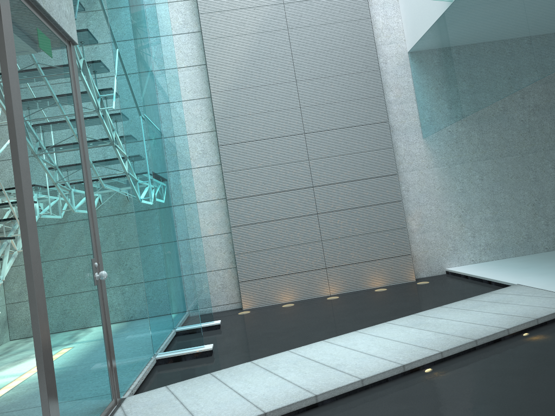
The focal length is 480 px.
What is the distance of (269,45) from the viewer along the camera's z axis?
18.3 ft

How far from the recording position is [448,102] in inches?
195

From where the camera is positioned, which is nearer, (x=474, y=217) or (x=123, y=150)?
(x=123, y=150)

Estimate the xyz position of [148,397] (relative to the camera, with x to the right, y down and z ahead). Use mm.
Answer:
(-715, 1140, 2658)

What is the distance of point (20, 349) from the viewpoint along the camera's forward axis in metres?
4.71

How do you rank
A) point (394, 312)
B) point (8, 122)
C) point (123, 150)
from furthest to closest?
point (394, 312) → point (123, 150) → point (8, 122)

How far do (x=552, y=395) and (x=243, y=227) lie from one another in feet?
12.3

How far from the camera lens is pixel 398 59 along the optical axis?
5.84m

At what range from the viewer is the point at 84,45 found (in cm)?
301

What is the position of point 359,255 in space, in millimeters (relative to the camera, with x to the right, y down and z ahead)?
(927, 734, 5459)

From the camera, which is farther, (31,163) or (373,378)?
(373,378)

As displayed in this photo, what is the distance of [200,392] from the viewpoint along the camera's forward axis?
2.60 meters

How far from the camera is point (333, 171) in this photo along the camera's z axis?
551 cm

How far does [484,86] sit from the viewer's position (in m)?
4.22

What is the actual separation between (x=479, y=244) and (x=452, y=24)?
2611 mm

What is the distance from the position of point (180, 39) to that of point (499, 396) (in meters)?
4.98

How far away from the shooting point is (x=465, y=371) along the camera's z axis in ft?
8.10

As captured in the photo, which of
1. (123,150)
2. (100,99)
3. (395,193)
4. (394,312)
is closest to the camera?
(100,99)

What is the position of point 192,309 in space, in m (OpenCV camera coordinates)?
(-0.65, 0.89, 3.63)

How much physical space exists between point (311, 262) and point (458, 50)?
8.74 ft

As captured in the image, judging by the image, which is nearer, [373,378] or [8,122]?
[8,122]

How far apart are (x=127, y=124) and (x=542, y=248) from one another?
496 centimetres

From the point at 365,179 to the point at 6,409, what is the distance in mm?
4000
